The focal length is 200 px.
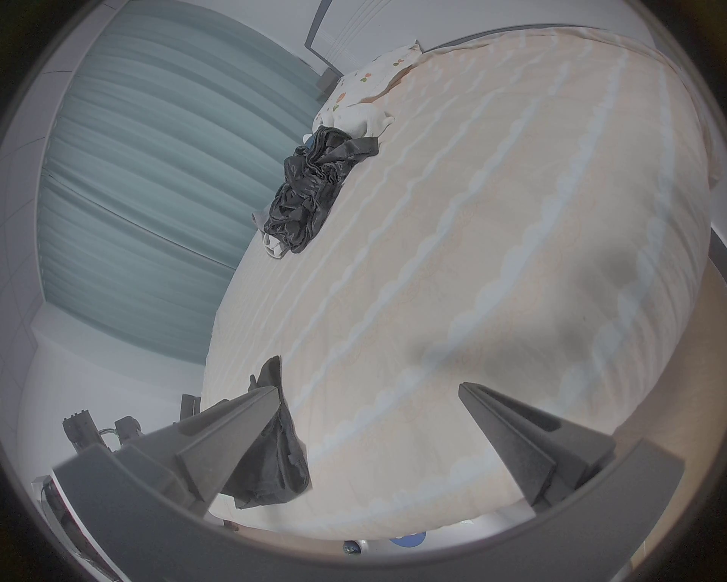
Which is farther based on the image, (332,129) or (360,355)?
(332,129)

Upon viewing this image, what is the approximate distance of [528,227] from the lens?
11.3 cm

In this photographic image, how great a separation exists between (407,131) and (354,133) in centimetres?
12.2

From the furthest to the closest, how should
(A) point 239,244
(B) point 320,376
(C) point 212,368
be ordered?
(A) point 239,244
(C) point 212,368
(B) point 320,376

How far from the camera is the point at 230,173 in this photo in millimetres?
1152

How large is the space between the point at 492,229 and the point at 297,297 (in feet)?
1.01

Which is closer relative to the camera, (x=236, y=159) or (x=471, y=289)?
(x=471, y=289)

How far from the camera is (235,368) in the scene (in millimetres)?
508

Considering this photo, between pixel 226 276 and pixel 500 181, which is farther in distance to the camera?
pixel 226 276

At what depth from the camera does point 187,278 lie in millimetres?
1448

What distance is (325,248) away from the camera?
0.33m

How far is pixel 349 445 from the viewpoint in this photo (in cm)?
15.6

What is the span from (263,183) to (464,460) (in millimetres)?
1751

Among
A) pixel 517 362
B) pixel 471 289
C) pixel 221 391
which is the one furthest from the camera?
pixel 221 391

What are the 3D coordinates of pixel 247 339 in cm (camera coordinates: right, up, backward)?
(-32.5, -13.3, -49.5)

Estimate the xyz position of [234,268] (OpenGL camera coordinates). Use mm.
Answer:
(-1182, 220, -1608)

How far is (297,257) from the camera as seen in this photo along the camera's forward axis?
413 mm

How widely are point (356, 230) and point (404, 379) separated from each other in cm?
20.9

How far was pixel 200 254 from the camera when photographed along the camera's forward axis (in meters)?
1.39

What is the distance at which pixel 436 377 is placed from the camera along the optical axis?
0.13 metres

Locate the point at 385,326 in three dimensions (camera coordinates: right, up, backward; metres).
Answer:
(0.021, -0.032, -0.180)

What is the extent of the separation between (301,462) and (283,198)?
18.34 inches

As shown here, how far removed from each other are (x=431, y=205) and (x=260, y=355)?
1.370 ft
